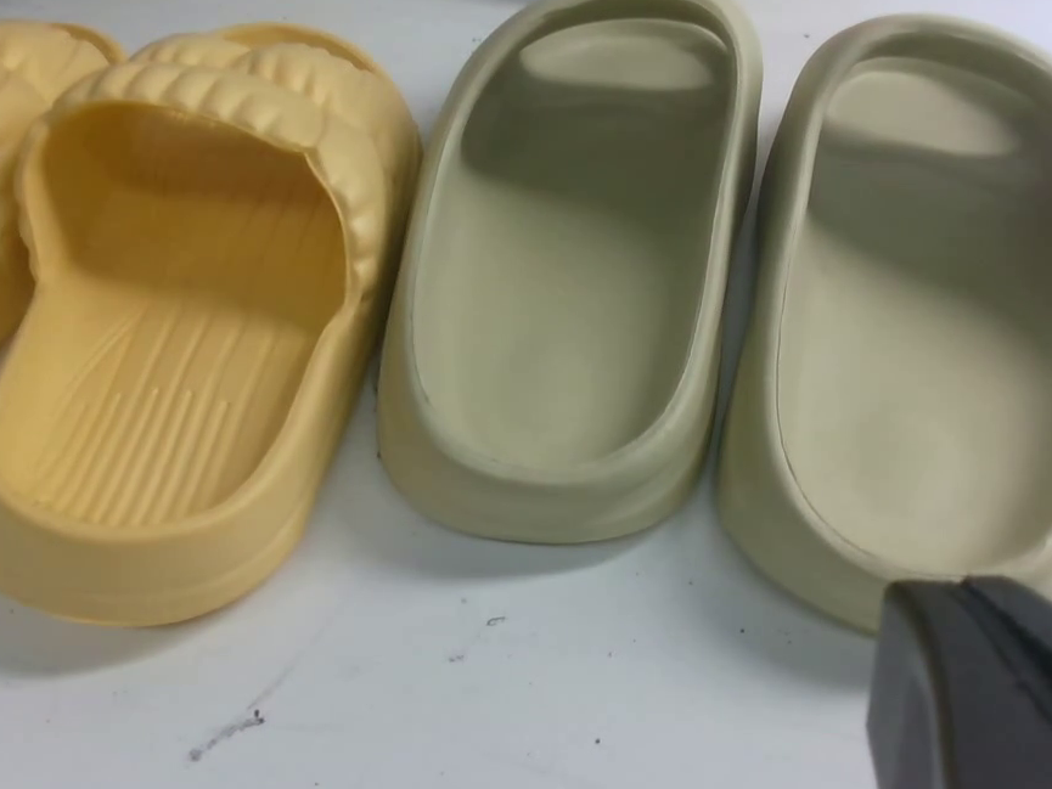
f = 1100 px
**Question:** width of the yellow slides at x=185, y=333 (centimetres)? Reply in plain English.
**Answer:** The yellow slides at x=185, y=333 is roughly 9.3 centimetres across.

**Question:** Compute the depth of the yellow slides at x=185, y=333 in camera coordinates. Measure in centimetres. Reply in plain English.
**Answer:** The estimated depth of the yellow slides at x=185, y=333 from the camera is 30.7 centimetres.

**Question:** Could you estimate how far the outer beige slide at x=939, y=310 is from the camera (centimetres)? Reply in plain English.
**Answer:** From where the picture was taken, the outer beige slide at x=939, y=310 is about 30.4 centimetres away.

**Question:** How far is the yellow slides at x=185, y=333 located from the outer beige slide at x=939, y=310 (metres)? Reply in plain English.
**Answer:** A string stretched from the yellow slides at x=185, y=333 to the outer beige slide at x=939, y=310 would measure 0.209 metres.

